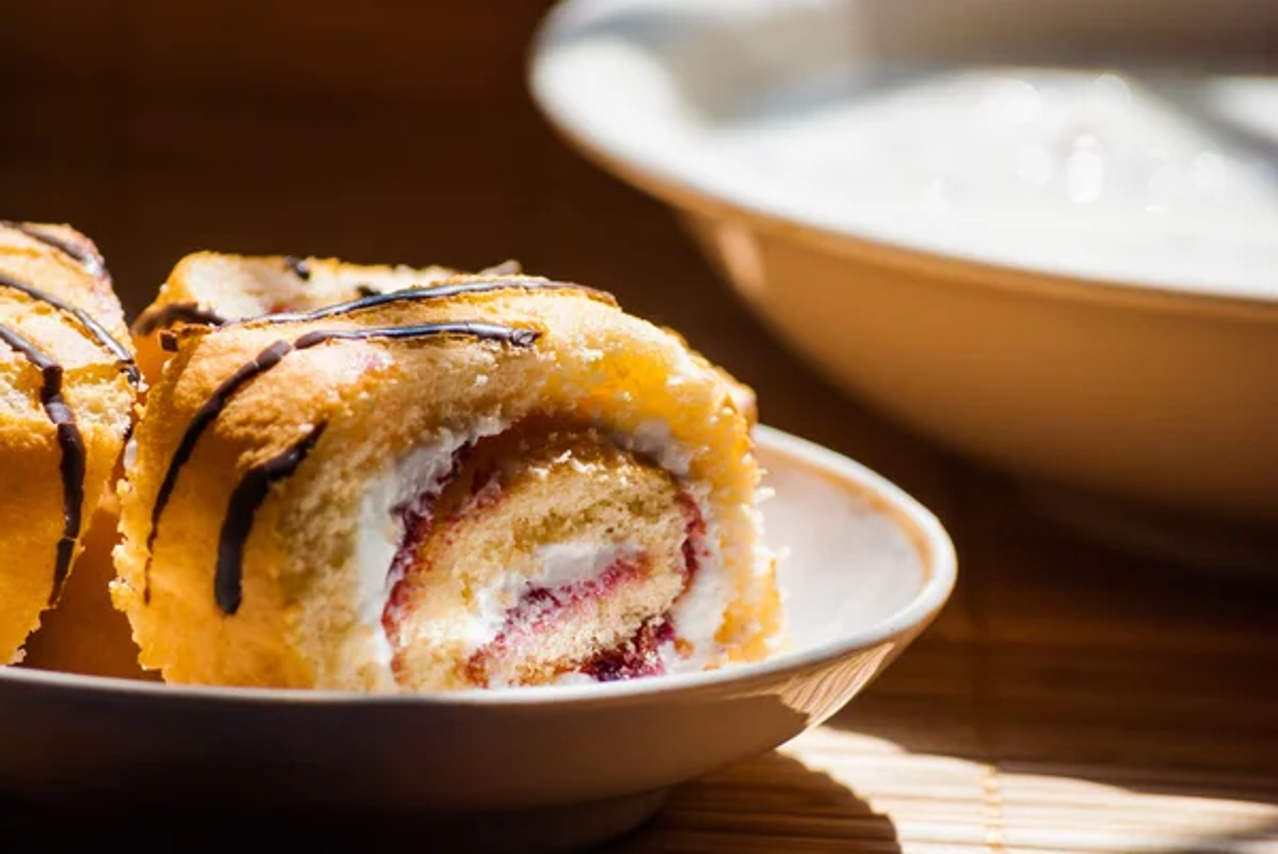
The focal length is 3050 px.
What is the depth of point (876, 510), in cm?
45.6
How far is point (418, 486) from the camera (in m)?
0.39
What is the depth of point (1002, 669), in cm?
47.7
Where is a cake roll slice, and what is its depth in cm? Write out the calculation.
Pixel: (446, 499)
Endpoints: (126, 499), (752, 493)
Size in pixels = sqrt((752 - 126)^2 + (499 - 493)^2) = 626 px
Actual size: about 8.0 cm
Distance from the camera = focal length * actual size / size in pixels = 3050 * 8.0 / 626 = 39.0 cm
